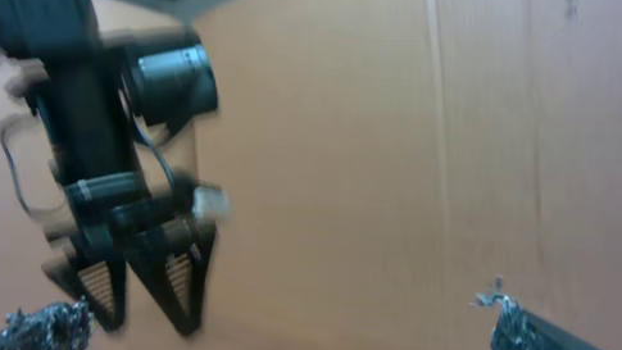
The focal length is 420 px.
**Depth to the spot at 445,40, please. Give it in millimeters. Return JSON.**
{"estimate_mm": 661}

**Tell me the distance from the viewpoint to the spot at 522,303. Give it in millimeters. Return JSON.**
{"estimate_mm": 611}

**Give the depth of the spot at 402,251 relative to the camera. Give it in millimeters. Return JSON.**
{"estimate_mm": 729}

